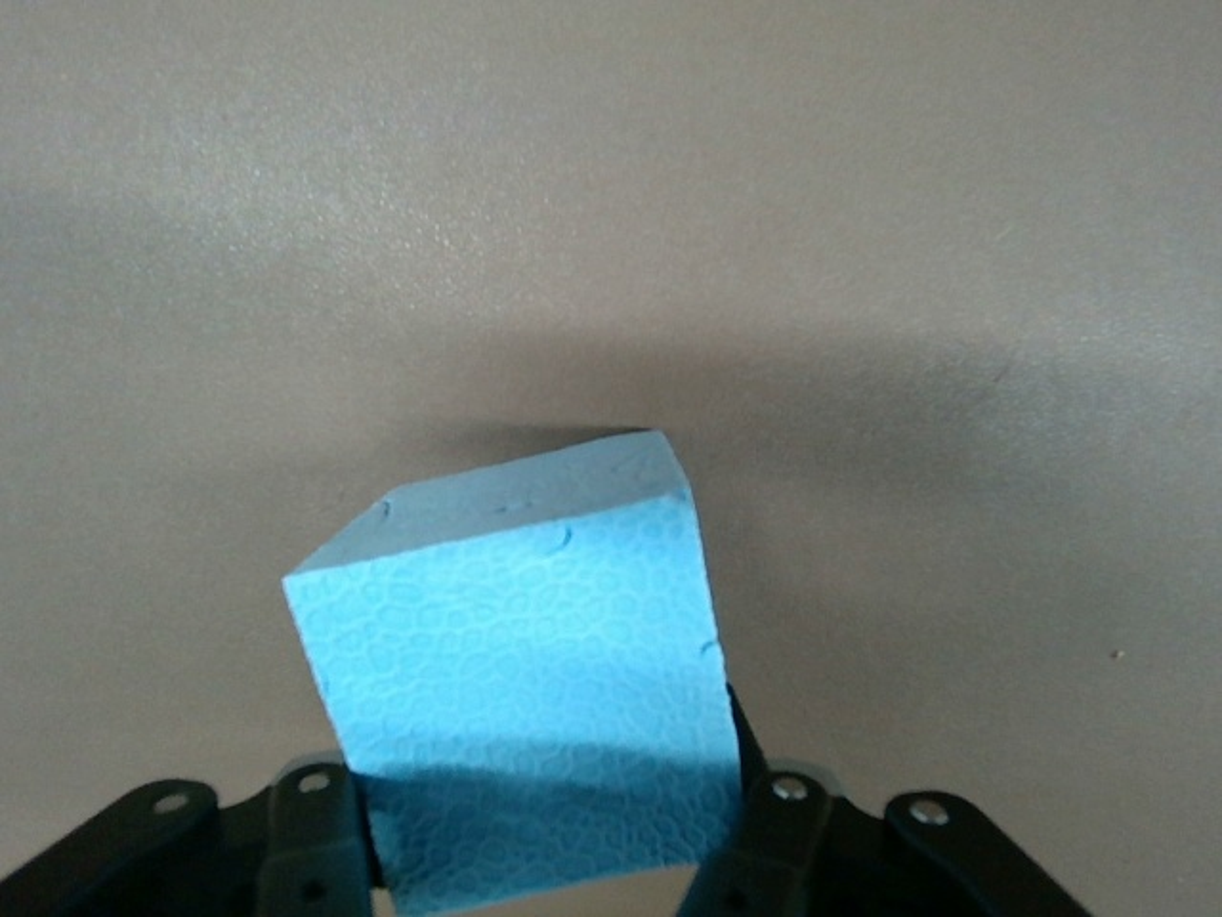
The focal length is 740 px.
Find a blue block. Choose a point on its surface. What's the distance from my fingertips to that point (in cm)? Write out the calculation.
Where the fingertips would meet: pixel (570, 746), depth ≈ 16.4 cm
Blue block: pixel (506, 625), depth ≈ 11.2 cm
Ahead = object depth - fingertip depth = 11.2 - 16.4 = -5.2 cm
Right of the fingertips ≈ -0.6 cm
Down from the fingertips ≈ -3.8 cm
Distance = sqrt(ahead^2 + right^2 + down^2) = sqrt((-5.2)^2 + (-0.6)^2 + (-3.8)^2) = 6.5 cm
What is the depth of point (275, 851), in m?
0.091
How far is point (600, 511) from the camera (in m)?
0.110
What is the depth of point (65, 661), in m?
0.169
